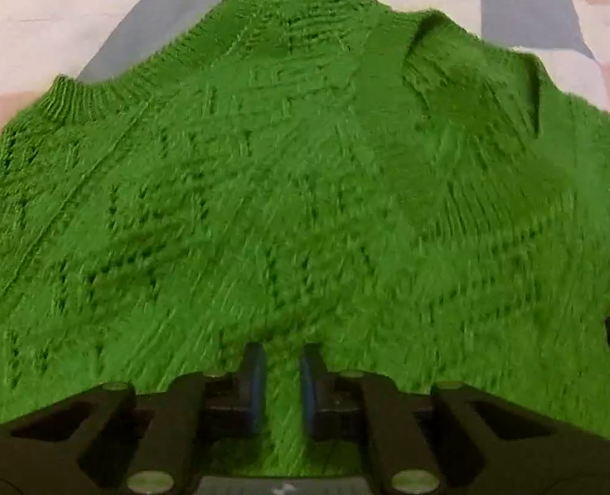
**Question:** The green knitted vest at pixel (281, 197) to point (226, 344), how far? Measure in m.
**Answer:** About 0.064 metres

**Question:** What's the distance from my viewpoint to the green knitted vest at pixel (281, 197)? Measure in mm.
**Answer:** About 182 millimetres

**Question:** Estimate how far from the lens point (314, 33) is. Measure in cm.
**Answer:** About 24.4 centimetres

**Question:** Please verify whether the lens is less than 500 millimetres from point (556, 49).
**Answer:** Yes

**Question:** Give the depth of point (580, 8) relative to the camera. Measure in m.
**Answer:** About 0.375 metres

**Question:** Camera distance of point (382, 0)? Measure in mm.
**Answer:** About 304 millimetres

